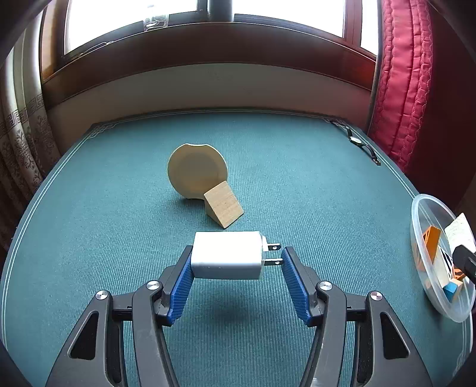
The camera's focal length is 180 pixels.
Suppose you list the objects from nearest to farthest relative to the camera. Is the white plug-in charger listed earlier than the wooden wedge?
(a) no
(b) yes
b
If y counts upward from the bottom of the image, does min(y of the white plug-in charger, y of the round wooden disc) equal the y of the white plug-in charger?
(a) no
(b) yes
b
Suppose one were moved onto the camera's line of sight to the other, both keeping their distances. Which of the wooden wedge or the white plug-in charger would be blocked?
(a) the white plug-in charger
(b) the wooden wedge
b
